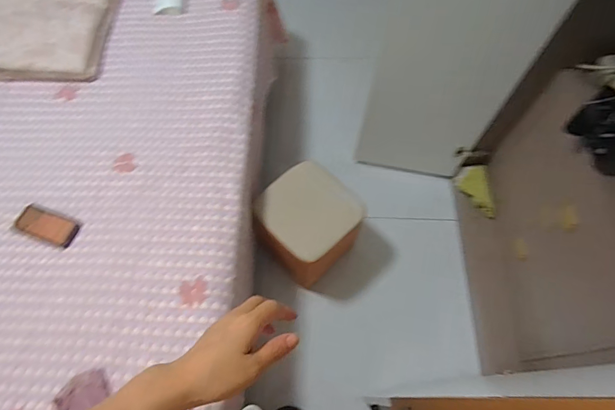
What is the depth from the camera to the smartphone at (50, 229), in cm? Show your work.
Opposite edges: (18, 215), (75, 236)
True span across the view ~ 16.1 cm
Apparent span = sqrt((75 - 18)**2 + (236 - 215)**2) = 61 px
Focal length ~ 390 px
Depth = focal length * true span / apparent span = 390 * 16.1 / 61 = 102.9 cm
